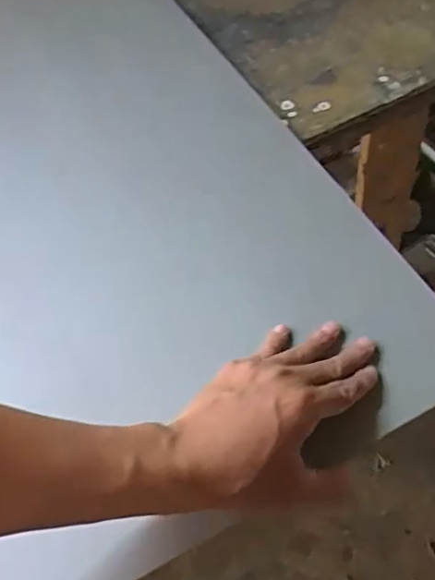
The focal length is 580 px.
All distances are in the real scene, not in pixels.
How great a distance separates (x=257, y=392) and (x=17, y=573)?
19.2 centimetres

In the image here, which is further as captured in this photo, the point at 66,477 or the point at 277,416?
the point at 277,416

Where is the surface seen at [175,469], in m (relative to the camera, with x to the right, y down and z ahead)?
(-0.025, 0.105, 0.350)

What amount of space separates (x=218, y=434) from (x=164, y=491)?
0.046 meters

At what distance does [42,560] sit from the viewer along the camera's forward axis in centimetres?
39.1

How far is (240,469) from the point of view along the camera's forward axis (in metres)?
0.355

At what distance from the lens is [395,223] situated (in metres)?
0.903

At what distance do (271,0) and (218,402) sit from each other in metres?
0.567

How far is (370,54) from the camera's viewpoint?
66.4 centimetres

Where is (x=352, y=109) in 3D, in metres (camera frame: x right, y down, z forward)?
(0.146, -0.195, 0.612)

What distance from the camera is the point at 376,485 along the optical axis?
116.9 centimetres

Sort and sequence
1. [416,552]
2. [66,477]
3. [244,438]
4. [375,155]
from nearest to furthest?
[66,477]
[244,438]
[375,155]
[416,552]

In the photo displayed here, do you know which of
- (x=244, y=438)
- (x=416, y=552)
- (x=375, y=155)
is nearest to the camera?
(x=244, y=438)

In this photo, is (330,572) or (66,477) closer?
(66,477)

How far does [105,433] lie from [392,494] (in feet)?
3.149

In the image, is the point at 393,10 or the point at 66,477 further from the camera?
the point at 393,10

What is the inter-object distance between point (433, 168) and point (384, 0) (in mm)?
780

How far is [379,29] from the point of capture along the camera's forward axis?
0.691 m

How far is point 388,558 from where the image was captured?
110.6 cm

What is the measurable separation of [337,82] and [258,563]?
90.2 centimetres

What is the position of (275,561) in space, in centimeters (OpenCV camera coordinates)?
(11.2, 51.2, 113.1)

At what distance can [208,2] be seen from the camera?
2.510ft

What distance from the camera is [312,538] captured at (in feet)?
3.740
